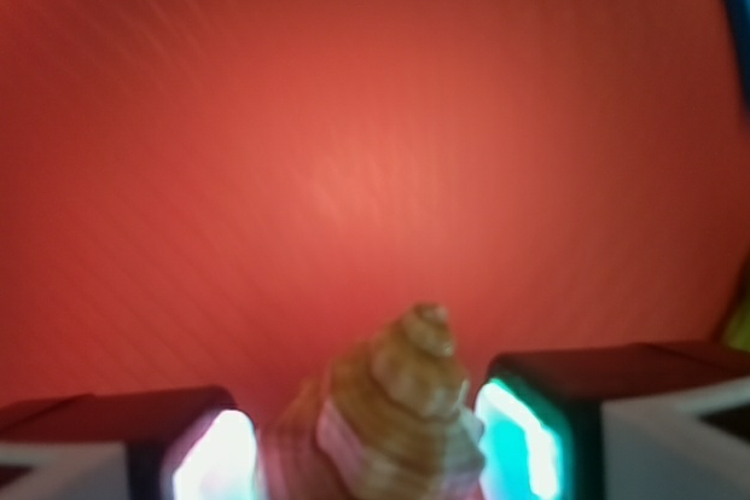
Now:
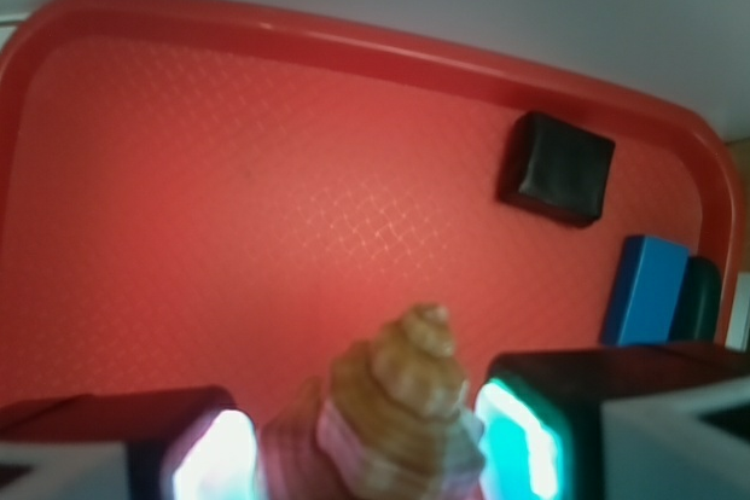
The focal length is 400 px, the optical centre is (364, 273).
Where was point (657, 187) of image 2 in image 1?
out of view
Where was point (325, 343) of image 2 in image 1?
[309, 213]
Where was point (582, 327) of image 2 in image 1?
[716, 106]
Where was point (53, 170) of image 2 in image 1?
out of view
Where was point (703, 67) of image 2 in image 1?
out of view
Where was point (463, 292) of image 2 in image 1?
[516, 81]
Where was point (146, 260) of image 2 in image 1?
[18, 153]
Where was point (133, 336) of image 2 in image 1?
[19, 272]
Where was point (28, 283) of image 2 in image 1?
out of view
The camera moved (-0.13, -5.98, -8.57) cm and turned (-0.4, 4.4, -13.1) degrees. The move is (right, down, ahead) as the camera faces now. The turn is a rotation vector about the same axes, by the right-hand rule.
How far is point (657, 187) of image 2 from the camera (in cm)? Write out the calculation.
Match in image 1: out of view, so can't triangulate
Depth: about 21.6 cm
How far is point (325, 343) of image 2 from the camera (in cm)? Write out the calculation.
Match in image 1: (309, 213)
Lens distortion: small
With the camera's turn undone = (309, 213) rotated by (0.4, -4.4, 13.1) degrees = (293, 195)
Shift in y = 195 - 343 = -148 px
Pixels from centre = 195 - 273 = -78 px
Depth = (focal length * move down - pixels from centre * move ahead) / shift = (400 * (-5.98) - (-78) * (-8.57)) / (-148) = (-2392 - 668.46) / (-148) = -3060.46 / (-148) = 20.7 cm
